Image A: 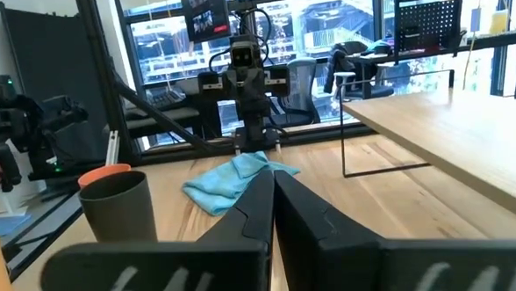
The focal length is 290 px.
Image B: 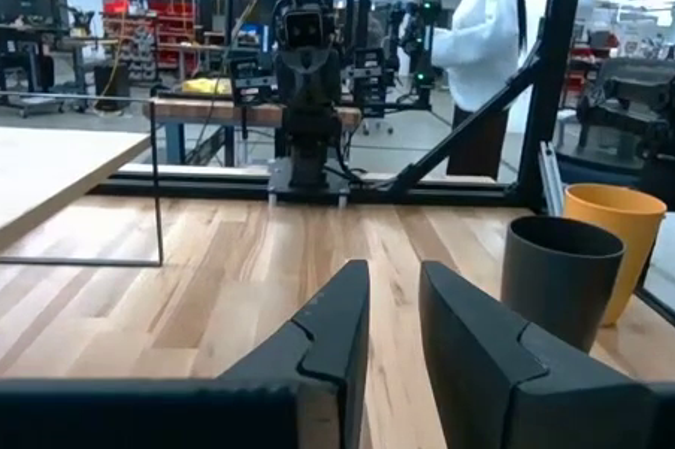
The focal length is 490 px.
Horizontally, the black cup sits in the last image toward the right.
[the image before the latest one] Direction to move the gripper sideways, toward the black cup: left.
